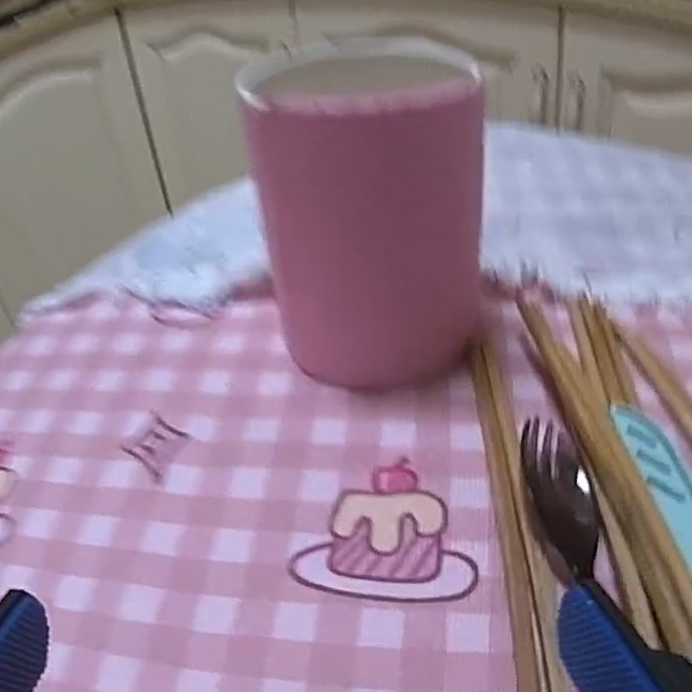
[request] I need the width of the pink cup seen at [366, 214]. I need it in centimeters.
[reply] 7.5 centimeters
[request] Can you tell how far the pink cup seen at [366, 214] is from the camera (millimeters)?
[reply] 181 millimeters
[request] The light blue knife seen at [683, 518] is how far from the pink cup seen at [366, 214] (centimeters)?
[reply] 13.6 centimeters
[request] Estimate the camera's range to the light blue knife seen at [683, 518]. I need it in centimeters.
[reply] 16.4 centimeters
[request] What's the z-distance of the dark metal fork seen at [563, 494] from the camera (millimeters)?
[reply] 178 millimeters
